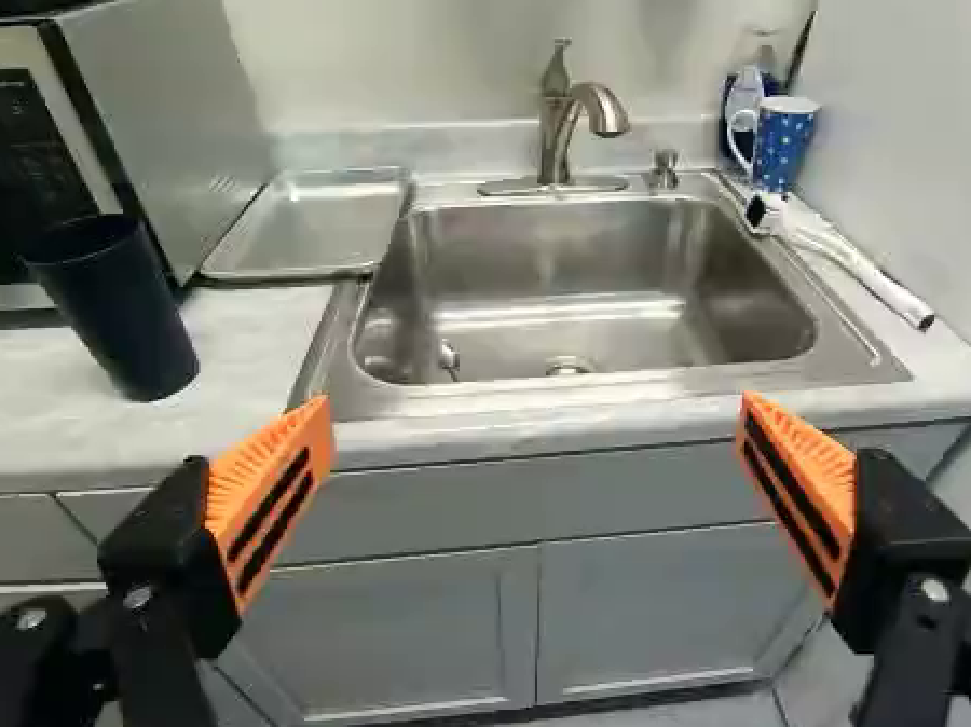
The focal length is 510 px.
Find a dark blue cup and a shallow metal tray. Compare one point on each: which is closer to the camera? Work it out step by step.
Dark blue cup: at (115, 313), depth: about 45.2 cm
Shallow metal tray: at (313, 225), depth: about 79.2 cm
Compare the depths: 45.2 < 79.2
Closer to the camera: dark blue cup
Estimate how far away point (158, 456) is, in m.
0.467
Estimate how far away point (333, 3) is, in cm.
80.6
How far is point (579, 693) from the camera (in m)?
0.905
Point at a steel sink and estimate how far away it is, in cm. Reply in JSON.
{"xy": [577, 281], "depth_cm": 93.8}
